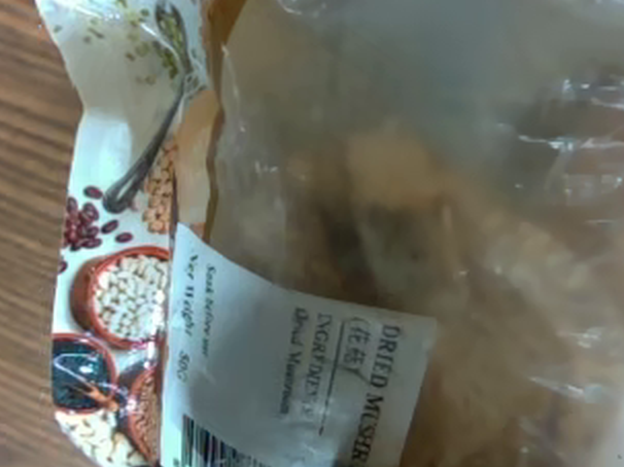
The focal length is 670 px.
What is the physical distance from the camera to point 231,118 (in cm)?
10.7

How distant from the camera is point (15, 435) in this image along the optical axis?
0.487 feet

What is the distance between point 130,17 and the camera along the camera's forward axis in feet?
0.363

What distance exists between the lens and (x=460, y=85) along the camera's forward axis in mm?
109

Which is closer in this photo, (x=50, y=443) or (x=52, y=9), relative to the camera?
(x=52, y=9)

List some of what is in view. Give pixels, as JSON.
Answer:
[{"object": "crinkly clear bag", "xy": [581, 245]}]

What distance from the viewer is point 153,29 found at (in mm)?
110

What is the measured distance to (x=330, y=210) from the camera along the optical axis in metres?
0.108

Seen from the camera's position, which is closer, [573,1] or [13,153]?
[573,1]

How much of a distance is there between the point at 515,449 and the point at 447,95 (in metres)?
0.061

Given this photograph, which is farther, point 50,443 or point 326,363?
point 50,443

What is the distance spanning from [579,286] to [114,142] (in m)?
0.081

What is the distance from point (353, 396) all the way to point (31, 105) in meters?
0.083

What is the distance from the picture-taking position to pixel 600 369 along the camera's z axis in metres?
0.115

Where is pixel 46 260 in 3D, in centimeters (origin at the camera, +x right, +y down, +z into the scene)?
(-5.5, 0.6, 13.4)

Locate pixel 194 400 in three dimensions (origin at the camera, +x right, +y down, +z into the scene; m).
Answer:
(-0.017, 0.024, 0.096)

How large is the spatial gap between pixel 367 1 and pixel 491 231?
42mm

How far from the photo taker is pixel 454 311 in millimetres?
113
